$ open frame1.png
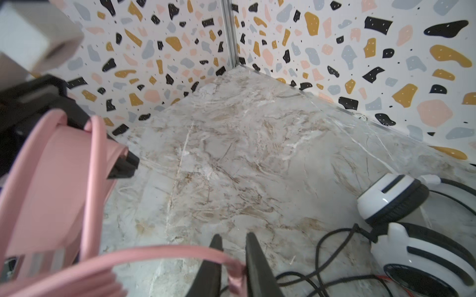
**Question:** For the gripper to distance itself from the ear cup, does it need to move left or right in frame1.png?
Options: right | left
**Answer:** left

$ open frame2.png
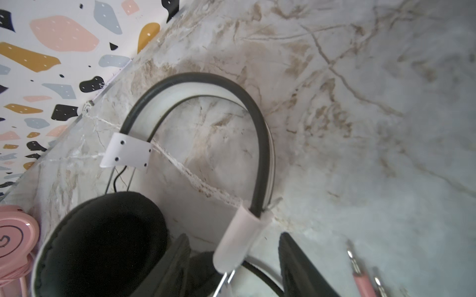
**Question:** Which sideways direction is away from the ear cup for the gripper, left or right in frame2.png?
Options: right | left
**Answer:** right

